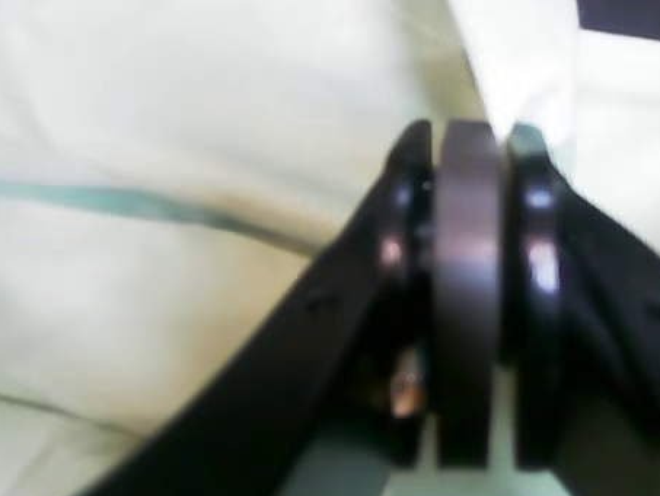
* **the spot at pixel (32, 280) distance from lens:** 21.7 centimetres
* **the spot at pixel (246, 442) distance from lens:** 6.8 centimetres
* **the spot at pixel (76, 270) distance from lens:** 21.5 centimetres
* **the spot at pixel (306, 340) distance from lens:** 8.1 centimetres
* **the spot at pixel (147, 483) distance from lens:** 6.5 centimetres
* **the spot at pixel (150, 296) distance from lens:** 20.8 centimetres
